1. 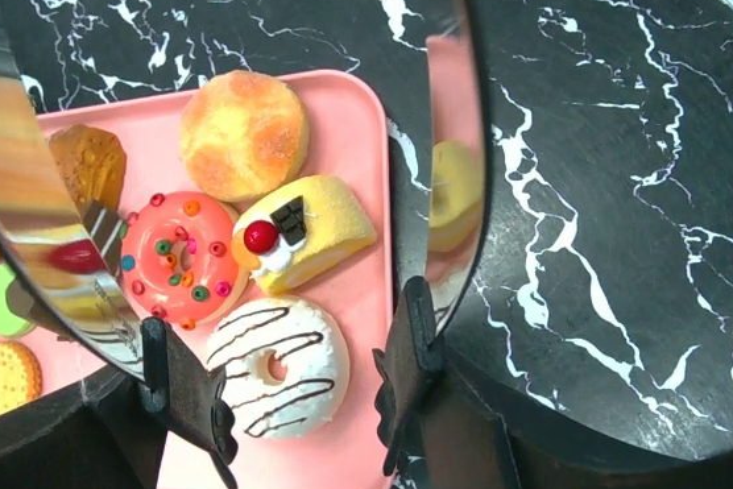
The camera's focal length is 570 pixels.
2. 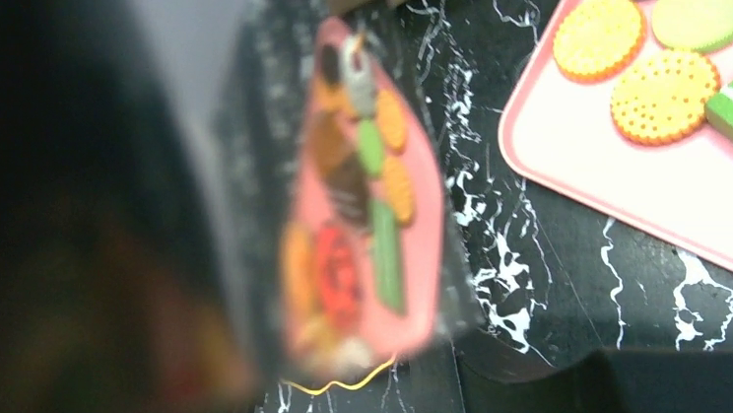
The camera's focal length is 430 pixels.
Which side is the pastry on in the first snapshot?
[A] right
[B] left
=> B
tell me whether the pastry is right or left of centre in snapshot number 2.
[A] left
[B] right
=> B
